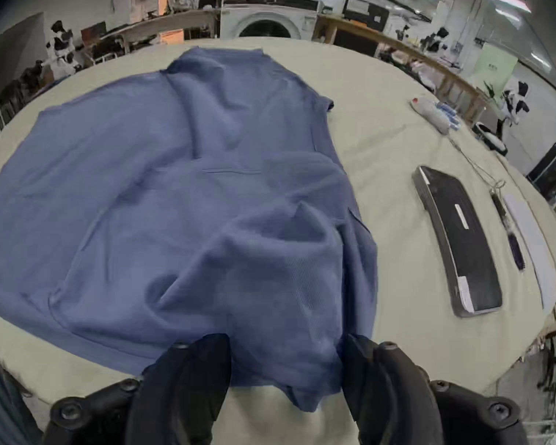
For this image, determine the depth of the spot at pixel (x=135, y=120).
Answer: 21.0 cm
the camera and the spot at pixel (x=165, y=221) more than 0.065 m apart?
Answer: yes
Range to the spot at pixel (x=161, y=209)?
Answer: 14.4 cm
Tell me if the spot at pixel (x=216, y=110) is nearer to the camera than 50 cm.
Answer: yes
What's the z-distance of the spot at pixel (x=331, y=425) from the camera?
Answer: 7.4 cm
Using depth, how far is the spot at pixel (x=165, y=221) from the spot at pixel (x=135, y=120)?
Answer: 18.4 cm
